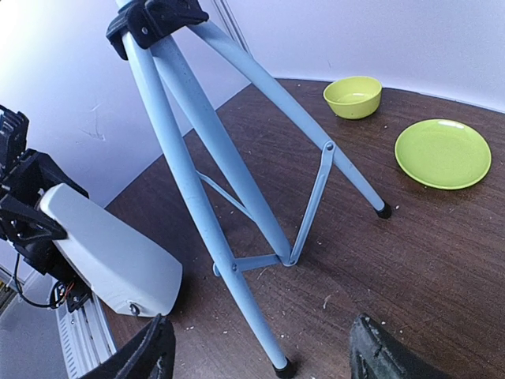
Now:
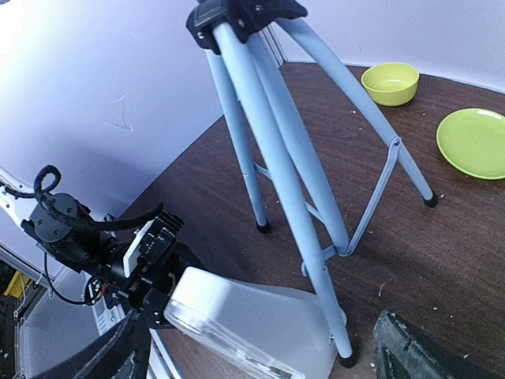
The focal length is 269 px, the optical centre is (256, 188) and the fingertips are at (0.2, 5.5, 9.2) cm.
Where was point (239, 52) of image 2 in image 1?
[140, 56]
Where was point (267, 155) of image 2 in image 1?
[166, 151]
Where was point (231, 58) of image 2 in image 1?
[135, 62]
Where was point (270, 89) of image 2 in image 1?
[178, 91]
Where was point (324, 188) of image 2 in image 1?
[252, 192]
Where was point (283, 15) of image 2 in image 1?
[188, 21]
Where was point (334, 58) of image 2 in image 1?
[251, 60]
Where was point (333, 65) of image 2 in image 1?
[250, 69]
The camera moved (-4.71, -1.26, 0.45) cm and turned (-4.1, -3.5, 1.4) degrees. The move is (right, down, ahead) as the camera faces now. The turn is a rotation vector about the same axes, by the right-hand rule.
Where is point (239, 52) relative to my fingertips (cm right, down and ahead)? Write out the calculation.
Match in image 1: (140, 56)
Lens distortion: too large to triangulate
Depth by eye ≈ 11.4 cm
Right of the camera ≈ -0.8 cm
Down from the camera ≈ -6.3 cm
From the fingertips = (right, down, depth) - fingertips = (-0.8, -6.3, 11.4) - (0.2, 5.5, 9.2) = (-1.0, -11.8, 2.2) cm
Would the fingertips close on that exact spot? no
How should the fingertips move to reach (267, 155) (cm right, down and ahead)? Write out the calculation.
Match in image 1: (166, 151)
Lens distortion: small
Without the rotation = (166, 151) rotated by (4.1, 3.5, -1.4) degrees = (182, 134)
Shift in x = 182 - 267 = -85 px
Pixels from centre = 182 - 256 = -74 px
Depth = (focal length * move right - pixels from centre * move ahead) / shift = (269 * (-4.71) - (-74) * 0.45) / (-85) = (-1266.99 - (-33.3)) / (-85) = -1233.69 / (-85) = 14.5 cm
Right of the camera = (x - centre x) * depth / focal length = (267 - 256) * 14.5 / 269 = 0.6 cm
Down from the camera = (y - centre y) * depth / focal length = (155 - 188) * 14.5 / 269 = -1.8 cm
From the fingertips = (right, down, depth) - fingertips = (0.6, -1.8, 14.5) - (0.2, 5.5, 9.2) = (0.4, -7.3, 5.3) cm
Would the fingertips close on that exact spot? no
